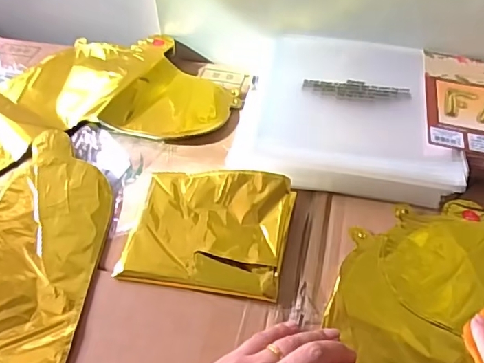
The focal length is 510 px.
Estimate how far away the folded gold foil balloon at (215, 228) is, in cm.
45.6
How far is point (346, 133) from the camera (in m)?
0.527
